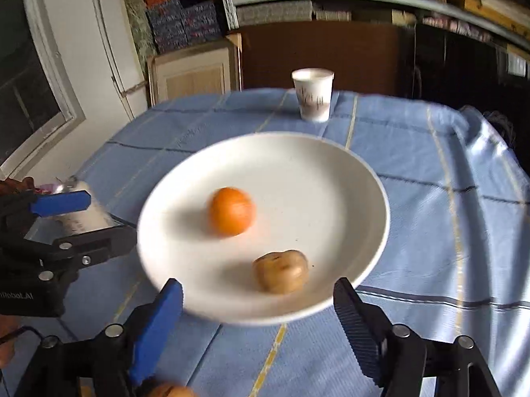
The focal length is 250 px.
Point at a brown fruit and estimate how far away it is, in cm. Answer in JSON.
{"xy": [281, 271], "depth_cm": 17.7}
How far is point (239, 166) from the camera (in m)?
0.325
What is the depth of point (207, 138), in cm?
42.6
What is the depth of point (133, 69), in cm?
122.1
